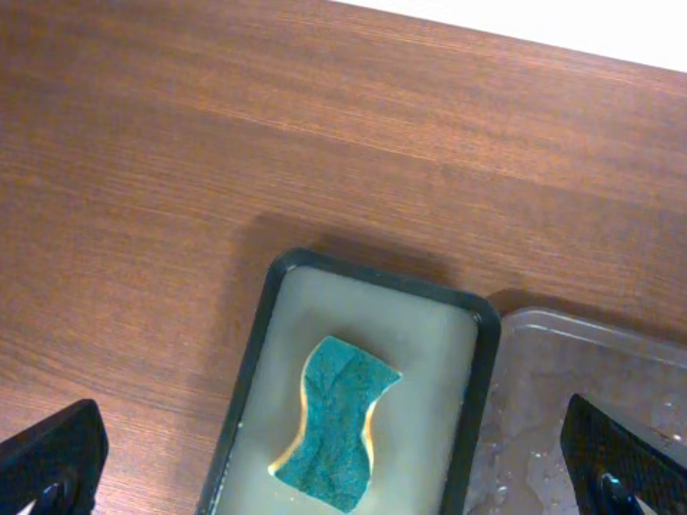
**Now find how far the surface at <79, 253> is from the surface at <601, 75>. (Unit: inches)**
approximately 20.8 in

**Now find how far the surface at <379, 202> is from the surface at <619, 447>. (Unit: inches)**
approximately 14.2 in

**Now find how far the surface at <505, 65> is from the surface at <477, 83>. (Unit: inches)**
approximately 1.5 in

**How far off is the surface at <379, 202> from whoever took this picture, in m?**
approximately 0.429 m

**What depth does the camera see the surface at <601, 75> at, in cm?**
approximately 46.3 cm

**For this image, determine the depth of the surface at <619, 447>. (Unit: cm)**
approximately 7.9 cm

